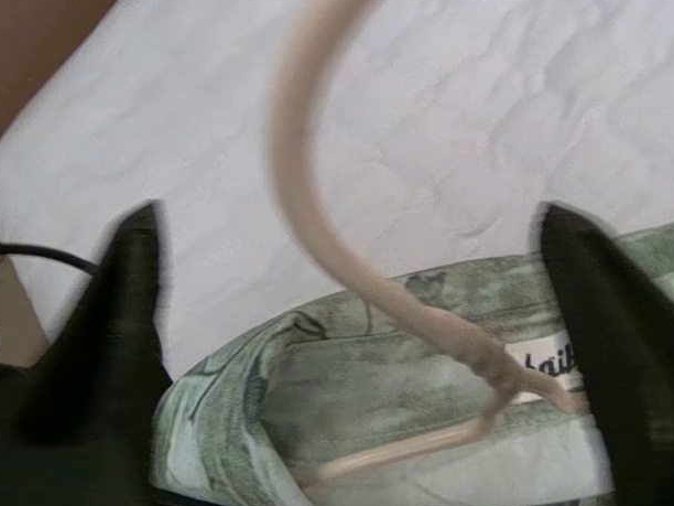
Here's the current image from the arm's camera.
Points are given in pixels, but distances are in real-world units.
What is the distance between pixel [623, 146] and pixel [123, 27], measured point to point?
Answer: 55.3 cm
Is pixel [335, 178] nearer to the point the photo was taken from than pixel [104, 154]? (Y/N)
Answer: Y
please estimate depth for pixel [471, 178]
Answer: 55.5 cm
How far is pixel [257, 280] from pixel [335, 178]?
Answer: 10.9 cm
